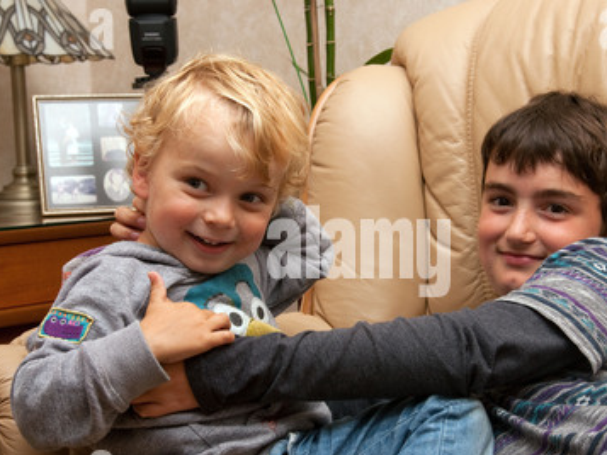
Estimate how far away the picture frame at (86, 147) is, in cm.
188.2
